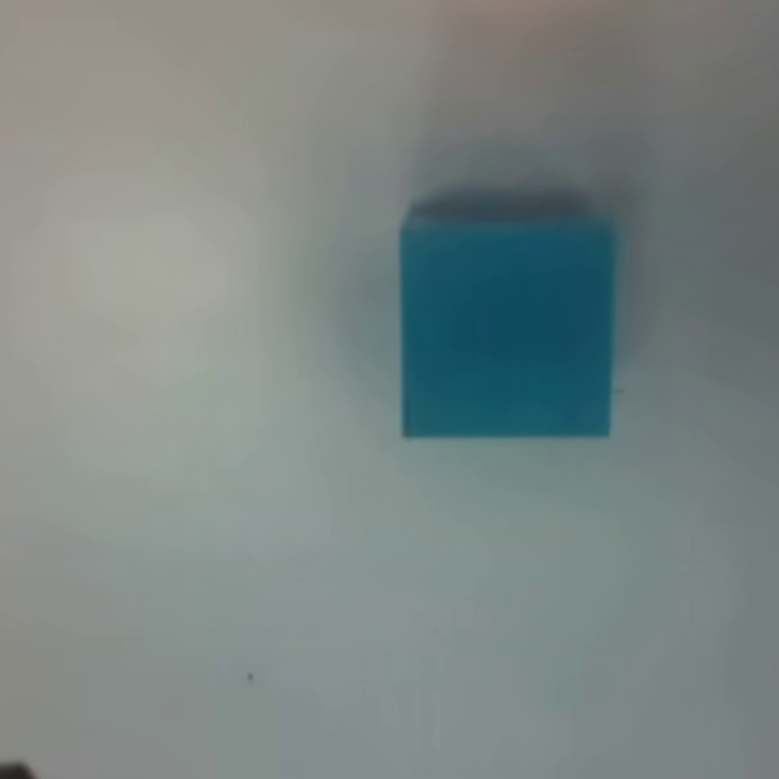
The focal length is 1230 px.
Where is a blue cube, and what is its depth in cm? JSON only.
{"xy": [509, 320], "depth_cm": 23.0}
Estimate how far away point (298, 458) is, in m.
0.280
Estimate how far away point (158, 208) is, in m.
0.265
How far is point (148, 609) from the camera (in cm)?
29.3
